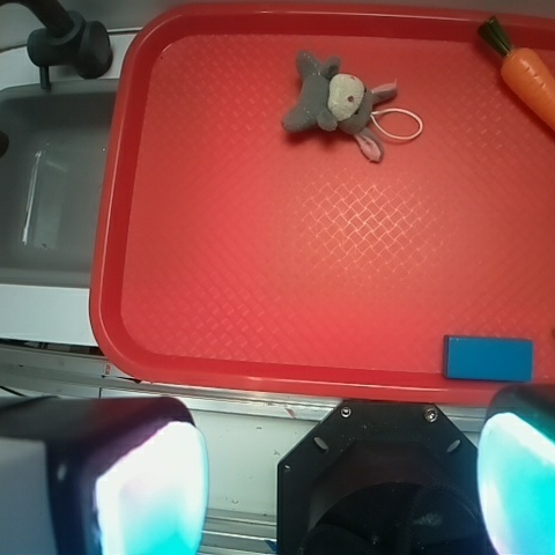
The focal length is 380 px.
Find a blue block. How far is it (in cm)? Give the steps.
Location: (488, 357)
Opposite edges: (487, 380), (489, 337)
Apparent size = sqrt((489 - 487)^2 + (380 - 337)^2) = 43 px
Physical size ≈ 3.0 cm
Depth = focal length * physical size / apparent size = 380 * 3.0 / 43 = 26.5 cm
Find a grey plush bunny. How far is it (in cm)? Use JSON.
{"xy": [337, 102], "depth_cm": 27.2}
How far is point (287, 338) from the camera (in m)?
0.290
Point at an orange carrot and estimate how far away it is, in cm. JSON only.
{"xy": [542, 93], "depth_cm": 28.3}
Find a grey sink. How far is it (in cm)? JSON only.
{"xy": [36, 197], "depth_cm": 32.2}
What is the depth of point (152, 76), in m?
0.313
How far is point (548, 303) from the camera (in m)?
0.289
